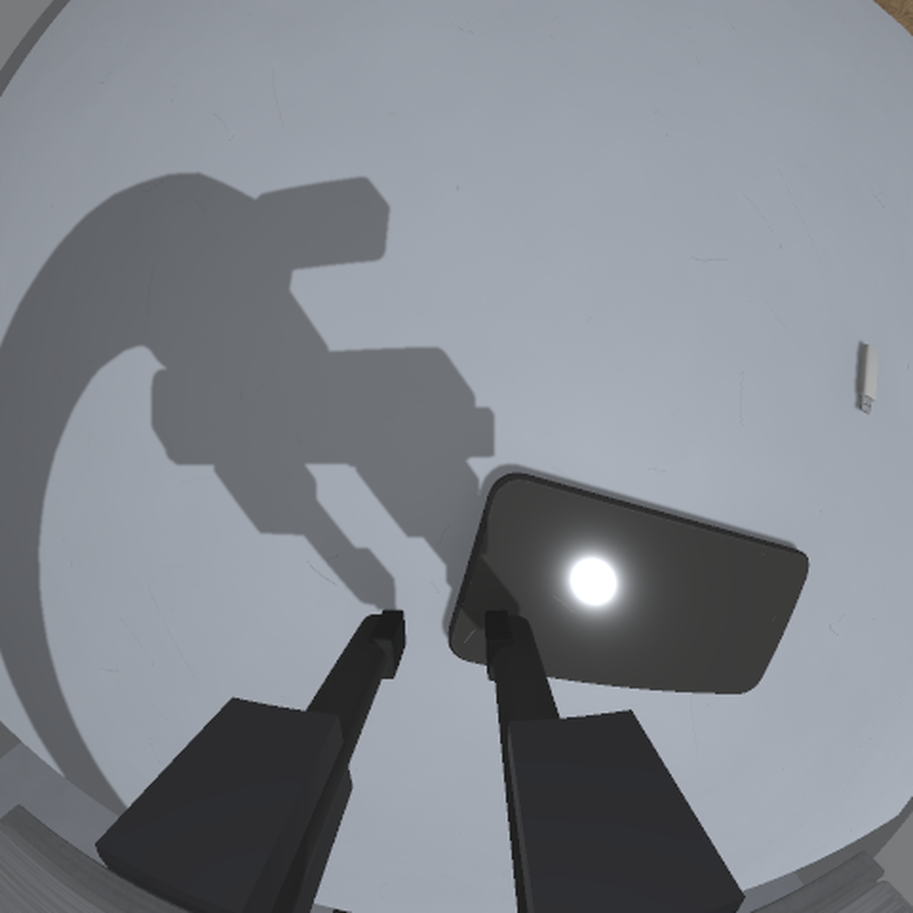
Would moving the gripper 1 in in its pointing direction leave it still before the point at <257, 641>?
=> Nope.
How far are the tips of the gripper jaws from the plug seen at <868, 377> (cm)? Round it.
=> 21 cm.
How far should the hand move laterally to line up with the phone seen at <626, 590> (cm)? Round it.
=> 6 cm right.
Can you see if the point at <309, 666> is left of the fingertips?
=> Yep.
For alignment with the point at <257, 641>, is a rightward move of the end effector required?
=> Nope.
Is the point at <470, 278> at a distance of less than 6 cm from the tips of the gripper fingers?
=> Nope.
